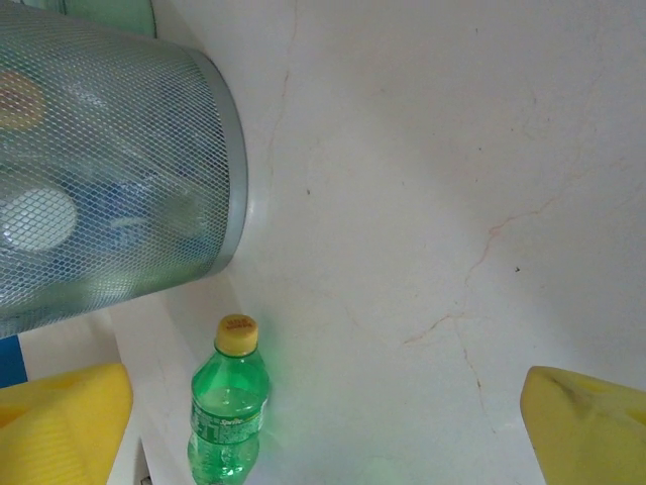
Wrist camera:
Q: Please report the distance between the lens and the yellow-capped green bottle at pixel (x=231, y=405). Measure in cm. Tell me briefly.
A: Measured from the camera, the yellow-capped green bottle at pixel (x=231, y=405) is 28.9 centimetres away.
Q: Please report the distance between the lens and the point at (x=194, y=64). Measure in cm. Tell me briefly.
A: Measured from the camera, the point at (x=194, y=64) is 30.1 centimetres away.
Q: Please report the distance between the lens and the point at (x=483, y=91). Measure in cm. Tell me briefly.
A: Measured from the camera, the point at (x=483, y=91) is 16.8 centimetres away.
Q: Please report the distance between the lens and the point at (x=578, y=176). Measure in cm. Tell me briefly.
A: Measured from the camera, the point at (x=578, y=176) is 14.8 centimetres away.
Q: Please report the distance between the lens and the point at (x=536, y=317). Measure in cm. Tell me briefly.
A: Measured from the camera, the point at (x=536, y=317) is 16.7 centimetres away.
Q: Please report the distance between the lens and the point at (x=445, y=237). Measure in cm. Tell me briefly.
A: Measured from the camera, the point at (x=445, y=237) is 19.3 centimetres away.
